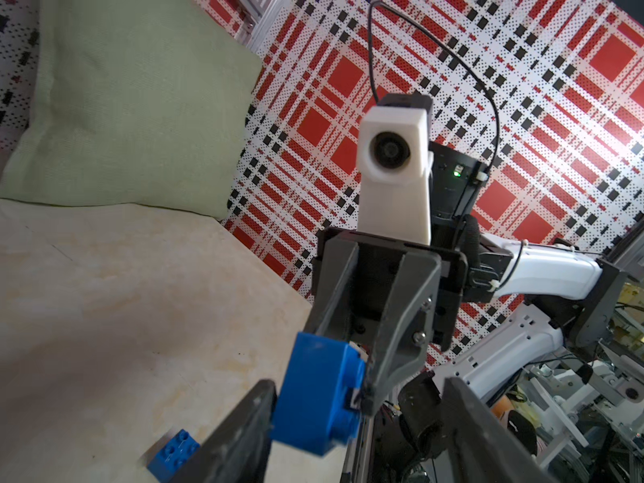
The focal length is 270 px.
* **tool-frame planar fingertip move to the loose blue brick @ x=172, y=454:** Left: 17.3 centimetres; down: 19.4 centimetres
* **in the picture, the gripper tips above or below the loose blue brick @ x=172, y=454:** Above
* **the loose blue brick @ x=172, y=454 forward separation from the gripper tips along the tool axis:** 7.9 centimetres
